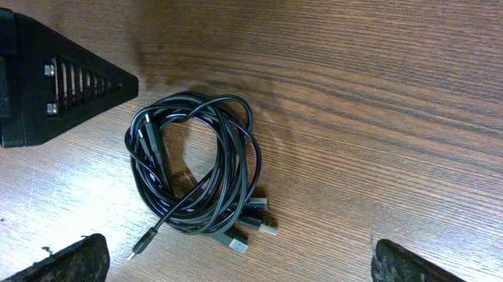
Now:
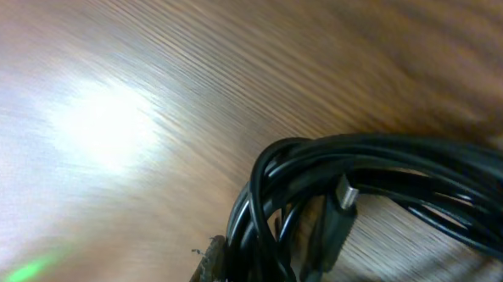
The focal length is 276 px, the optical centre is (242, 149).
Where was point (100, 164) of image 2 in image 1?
[107, 192]
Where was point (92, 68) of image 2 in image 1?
[94, 144]
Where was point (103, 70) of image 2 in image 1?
[99, 144]
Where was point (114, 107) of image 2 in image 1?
[109, 160]
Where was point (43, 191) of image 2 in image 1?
[77, 224]
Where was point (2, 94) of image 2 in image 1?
[46, 175]
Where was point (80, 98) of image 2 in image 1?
[90, 161]
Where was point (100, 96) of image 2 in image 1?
[101, 157]
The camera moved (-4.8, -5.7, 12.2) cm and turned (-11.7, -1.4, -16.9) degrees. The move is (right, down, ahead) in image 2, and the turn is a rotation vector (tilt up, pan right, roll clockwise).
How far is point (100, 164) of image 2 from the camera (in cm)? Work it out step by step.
Match in image 1: (107, 192)
Lens distortion: small
Corrected for the turn = (107, 192) rotated by (11.7, 1.4, 16.9) degrees = (116, 96)
Disparity in y = 96 - 164 = -68 px
Pixels from centre = 96 - 149 = -53 px
Depth = (focal length * move down - pixels from centre * move ahead) / disparity = (276 * (-5.7) - (-53) * 12.2) / (-68) = (-1573.2 - (-646.6)) / (-68) = -926.6 / (-68) = 13.6 cm
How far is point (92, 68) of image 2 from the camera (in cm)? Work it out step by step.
Match in image 1: (94, 144)
Lens distortion: small
Corrected for the turn = (94, 144) rotated by (11.7, 1.4, 16.9) degrees = (113, 44)
Disparity in y = 44 - 68 = -24 px
Pixels from centre = 44 - 149 = -105 px
Depth = (focal length * move down - pixels from centre * move ahead) / disparity = (276 * (-5.7) - (-105) * 12.2) / (-24) = (-1573.2 - (-1281)) / (-24) = -292.2 / (-24) = 12.2 cm
